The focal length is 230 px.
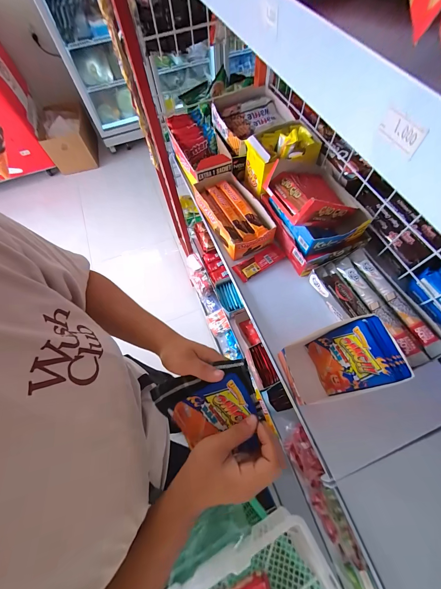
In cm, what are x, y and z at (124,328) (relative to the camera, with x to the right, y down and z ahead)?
(-15.7, 5.6, 37.8)

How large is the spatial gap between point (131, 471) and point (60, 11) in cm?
292.3

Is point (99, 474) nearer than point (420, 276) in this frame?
Yes

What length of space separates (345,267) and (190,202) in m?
0.865

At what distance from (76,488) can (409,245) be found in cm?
60.3

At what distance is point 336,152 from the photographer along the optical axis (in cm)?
51.9

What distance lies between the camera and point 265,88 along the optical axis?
2.033ft

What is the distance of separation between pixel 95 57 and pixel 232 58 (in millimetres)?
1125

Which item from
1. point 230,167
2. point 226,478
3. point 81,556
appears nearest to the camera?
point 81,556

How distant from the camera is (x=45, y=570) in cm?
15.4

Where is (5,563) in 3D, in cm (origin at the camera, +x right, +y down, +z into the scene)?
(-13.1, 16.4, 14.1)

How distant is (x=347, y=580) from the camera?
55.5 centimetres

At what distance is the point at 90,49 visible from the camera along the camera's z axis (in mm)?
1814

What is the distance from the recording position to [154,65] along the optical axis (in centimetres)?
198.2

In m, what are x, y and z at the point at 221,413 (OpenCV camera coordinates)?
(0.001, 0.156, 0.304)

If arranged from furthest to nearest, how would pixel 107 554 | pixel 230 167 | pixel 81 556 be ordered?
pixel 230 167 > pixel 107 554 > pixel 81 556

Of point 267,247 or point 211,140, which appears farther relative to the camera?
point 211,140

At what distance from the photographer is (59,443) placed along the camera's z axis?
7.72 inches

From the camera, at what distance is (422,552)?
1.124 feet

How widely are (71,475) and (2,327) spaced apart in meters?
0.133

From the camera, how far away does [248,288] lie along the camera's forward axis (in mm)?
511

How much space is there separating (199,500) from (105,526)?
0.092 m

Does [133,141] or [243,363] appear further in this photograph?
[133,141]
